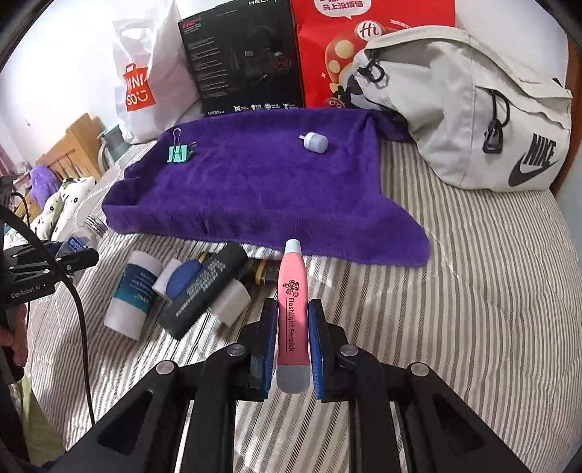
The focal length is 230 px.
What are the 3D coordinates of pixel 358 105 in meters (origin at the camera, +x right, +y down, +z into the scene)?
(0.101, -0.198, 0.298)

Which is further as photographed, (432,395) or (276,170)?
(276,170)

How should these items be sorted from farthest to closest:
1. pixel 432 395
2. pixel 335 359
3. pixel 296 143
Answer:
pixel 296 143, pixel 335 359, pixel 432 395

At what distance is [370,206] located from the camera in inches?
6.37

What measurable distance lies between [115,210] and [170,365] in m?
0.249

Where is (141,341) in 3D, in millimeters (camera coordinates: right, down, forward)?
(-131, 90, 156)

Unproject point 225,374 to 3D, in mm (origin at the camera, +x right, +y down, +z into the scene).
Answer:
(-21, 43, 61)

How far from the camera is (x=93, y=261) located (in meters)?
0.170

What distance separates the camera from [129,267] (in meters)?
0.165

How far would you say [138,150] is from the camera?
0.415 meters

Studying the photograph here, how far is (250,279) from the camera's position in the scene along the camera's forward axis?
0.549 ft

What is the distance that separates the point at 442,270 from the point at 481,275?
0.138 feet

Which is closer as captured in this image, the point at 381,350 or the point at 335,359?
the point at 335,359

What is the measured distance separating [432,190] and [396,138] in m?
0.101

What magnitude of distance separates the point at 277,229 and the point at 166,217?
0.112 meters

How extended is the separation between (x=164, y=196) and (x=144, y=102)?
9.56 inches

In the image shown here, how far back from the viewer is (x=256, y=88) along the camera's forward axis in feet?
1.116

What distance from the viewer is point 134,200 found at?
0.886 ft

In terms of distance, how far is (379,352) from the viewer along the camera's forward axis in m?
0.132

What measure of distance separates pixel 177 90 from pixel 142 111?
8.2cm

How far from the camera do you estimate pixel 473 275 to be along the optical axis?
0.151 meters

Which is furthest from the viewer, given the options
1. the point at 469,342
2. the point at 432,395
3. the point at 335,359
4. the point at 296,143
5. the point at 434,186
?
the point at 296,143

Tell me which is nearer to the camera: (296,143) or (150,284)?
(150,284)
